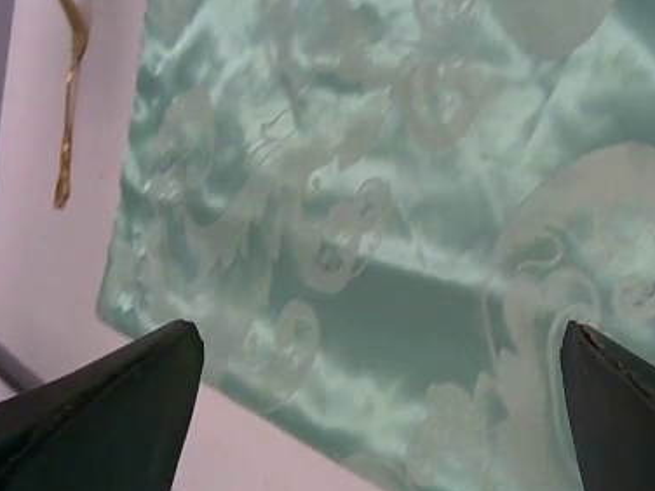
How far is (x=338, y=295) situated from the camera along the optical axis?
15.37 inches

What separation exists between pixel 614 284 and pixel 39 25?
2.125ft

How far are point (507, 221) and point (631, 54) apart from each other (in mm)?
90

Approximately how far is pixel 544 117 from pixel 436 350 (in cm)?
12.5

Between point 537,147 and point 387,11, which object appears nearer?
point 537,147

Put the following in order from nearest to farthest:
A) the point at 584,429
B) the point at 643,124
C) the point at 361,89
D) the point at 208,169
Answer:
the point at 584,429 → the point at 643,124 → the point at 361,89 → the point at 208,169

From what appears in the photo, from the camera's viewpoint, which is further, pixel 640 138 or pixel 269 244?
pixel 269 244

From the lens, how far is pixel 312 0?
417mm

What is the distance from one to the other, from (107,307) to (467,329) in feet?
1.193

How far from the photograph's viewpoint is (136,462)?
0.387 ft

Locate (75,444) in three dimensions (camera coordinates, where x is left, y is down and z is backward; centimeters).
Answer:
(3.4, 2.7, -9.7)

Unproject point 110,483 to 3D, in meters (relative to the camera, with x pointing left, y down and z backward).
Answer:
(0.033, 0.037, -0.109)

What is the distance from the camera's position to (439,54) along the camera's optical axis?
0.344 m

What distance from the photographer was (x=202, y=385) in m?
0.485

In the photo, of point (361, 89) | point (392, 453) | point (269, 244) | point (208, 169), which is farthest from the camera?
point (208, 169)

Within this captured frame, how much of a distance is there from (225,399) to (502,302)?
228 millimetres

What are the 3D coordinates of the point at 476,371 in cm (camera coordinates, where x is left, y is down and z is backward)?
(-7.1, 6.1, -32.0)

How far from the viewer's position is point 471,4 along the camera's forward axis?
33.1 cm

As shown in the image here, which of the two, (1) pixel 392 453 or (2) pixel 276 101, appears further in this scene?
(2) pixel 276 101

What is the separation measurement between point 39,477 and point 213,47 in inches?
17.25

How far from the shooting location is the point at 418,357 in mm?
346

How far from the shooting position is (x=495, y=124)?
31.8cm

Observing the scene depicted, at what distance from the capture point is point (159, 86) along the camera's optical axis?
0.542 metres
